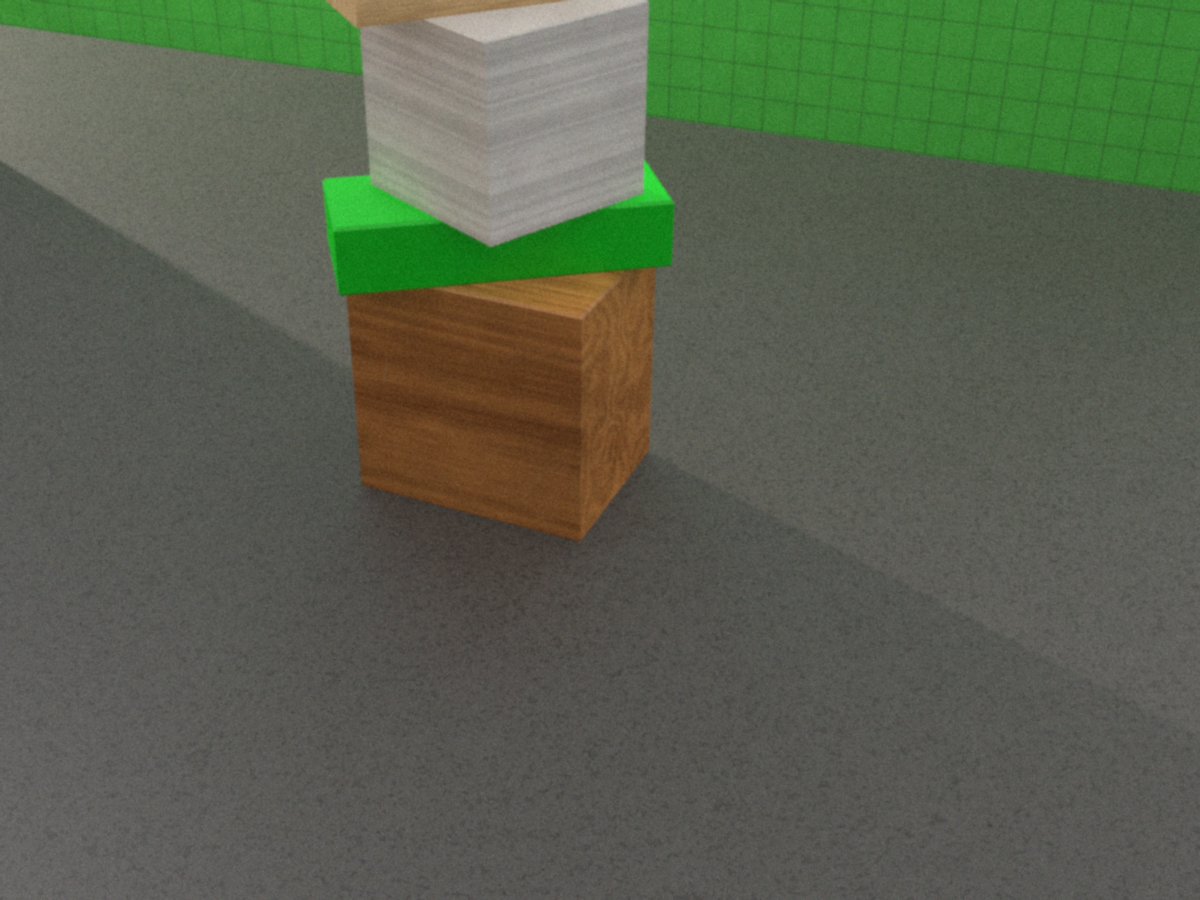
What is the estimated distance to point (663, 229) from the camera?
49.9cm

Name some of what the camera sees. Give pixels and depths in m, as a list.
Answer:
- block [506,394]: 0.502 m

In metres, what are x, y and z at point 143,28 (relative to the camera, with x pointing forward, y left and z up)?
(1.255, 0.365, 0.337)

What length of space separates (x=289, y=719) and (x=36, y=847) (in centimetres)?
7.5

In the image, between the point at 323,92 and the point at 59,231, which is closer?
the point at 59,231

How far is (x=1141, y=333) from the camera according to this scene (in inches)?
25.70

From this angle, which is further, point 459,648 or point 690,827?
point 459,648

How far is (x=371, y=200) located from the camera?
491 mm

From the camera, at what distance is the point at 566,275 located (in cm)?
50.0

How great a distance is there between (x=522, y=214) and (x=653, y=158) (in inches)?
14.02

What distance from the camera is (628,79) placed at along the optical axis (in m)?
0.473

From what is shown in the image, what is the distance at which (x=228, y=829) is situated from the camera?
41.1 centimetres

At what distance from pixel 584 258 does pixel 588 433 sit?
2.20 inches

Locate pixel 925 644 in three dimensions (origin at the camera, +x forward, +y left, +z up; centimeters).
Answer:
(47.9, -9.9, -5.9)

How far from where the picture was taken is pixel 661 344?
0.639 meters

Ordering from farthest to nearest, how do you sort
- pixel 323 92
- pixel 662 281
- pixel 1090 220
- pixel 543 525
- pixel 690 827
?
pixel 323 92, pixel 1090 220, pixel 662 281, pixel 543 525, pixel 690 827

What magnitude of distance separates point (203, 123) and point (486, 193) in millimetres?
440

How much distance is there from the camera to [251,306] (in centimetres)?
66.3
